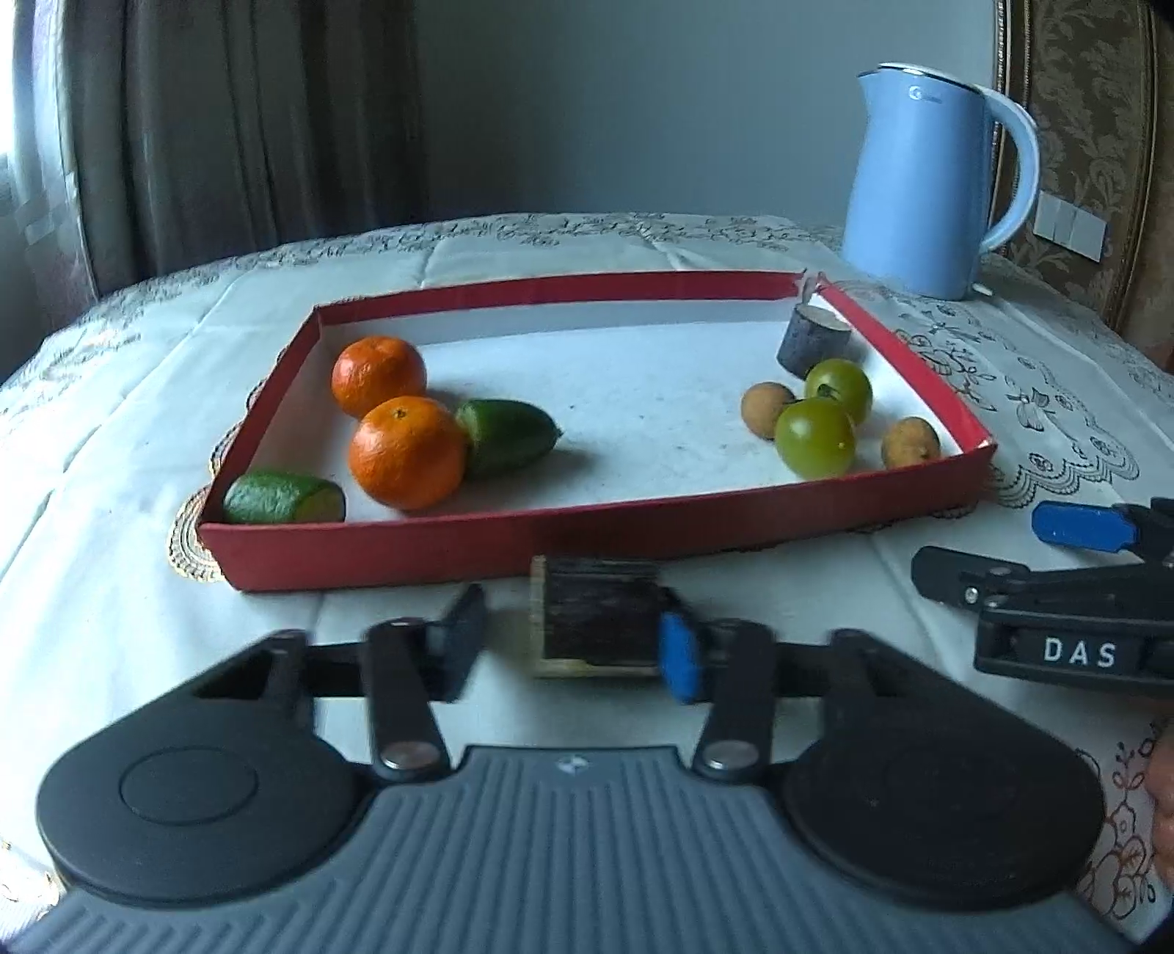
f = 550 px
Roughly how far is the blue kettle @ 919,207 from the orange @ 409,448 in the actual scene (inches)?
about 19.3 in
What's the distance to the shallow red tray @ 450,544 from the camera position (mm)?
about 158 mm
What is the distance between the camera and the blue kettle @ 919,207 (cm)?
about 39.1 cm
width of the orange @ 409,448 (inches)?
about 1.6 in
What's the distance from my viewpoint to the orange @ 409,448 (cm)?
about 18.0 cm
